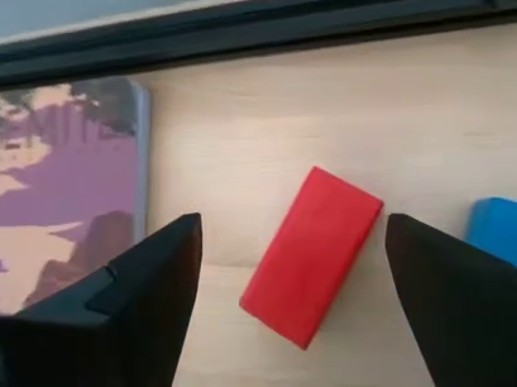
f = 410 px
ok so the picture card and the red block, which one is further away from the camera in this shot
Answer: the picture card
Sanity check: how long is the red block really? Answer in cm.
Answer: about 5.9 cm
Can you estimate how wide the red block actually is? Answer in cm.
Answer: about 2.9 cm
